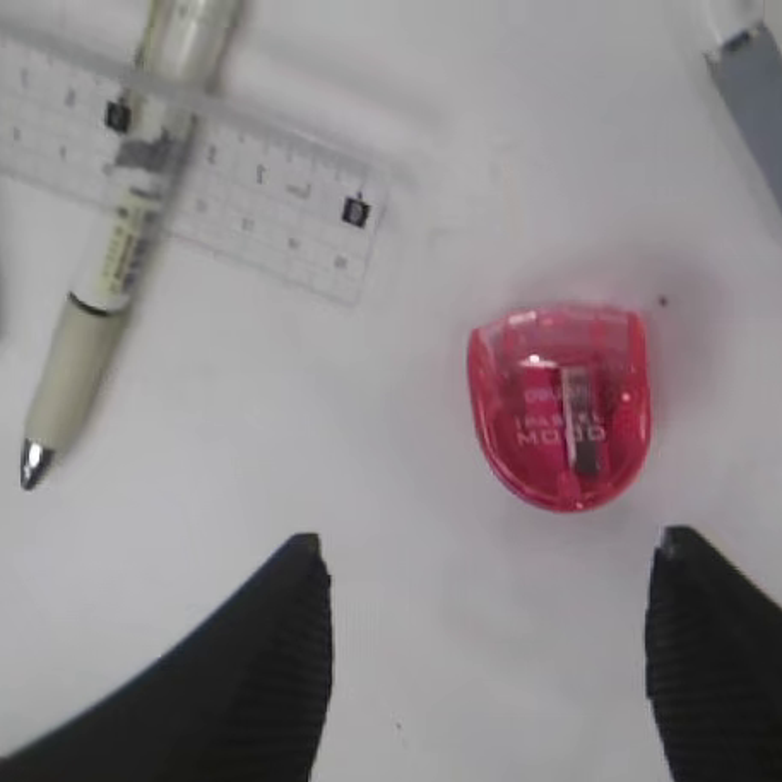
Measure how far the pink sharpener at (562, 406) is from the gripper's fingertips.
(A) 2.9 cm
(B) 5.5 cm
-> (B) 5.5 cm
